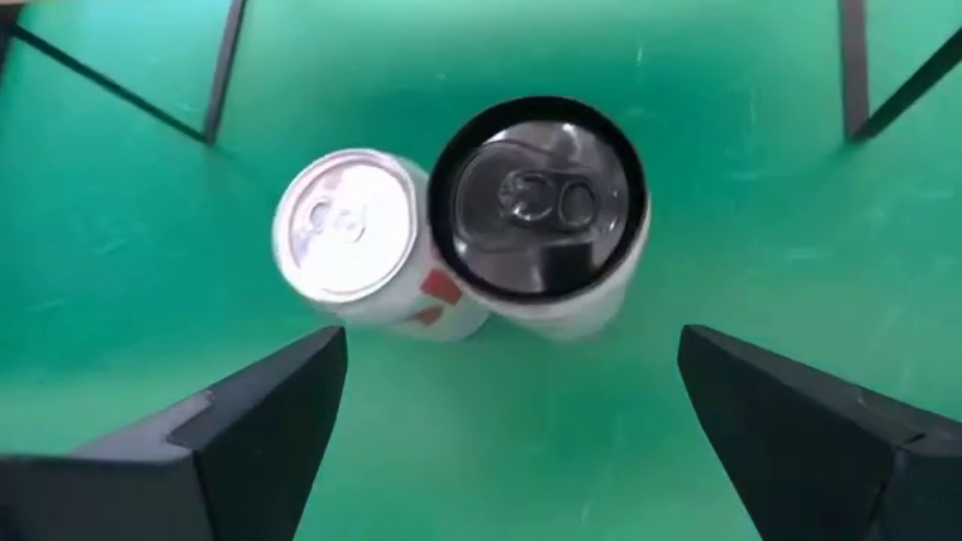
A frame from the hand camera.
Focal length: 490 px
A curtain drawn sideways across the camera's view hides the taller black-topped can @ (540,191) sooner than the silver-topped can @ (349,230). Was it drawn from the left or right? right
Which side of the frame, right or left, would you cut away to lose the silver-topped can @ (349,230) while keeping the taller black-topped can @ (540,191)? left
